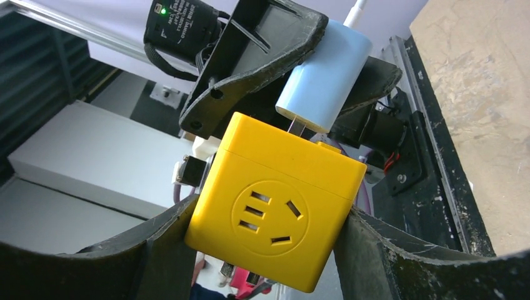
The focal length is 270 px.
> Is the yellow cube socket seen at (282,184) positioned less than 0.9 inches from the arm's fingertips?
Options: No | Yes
No
